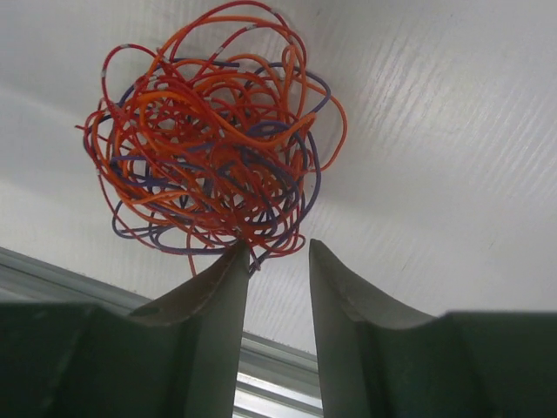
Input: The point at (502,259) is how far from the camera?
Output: 203mm
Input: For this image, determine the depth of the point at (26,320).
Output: 33mm
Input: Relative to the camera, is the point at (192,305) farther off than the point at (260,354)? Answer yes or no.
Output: no
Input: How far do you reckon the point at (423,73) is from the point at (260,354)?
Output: 211mm
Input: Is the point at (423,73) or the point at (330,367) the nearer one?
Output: the point at (330,367)
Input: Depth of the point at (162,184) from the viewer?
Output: 156mm
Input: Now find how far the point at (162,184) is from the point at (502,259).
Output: 200mm
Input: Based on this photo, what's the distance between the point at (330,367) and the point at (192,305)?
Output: 41mm
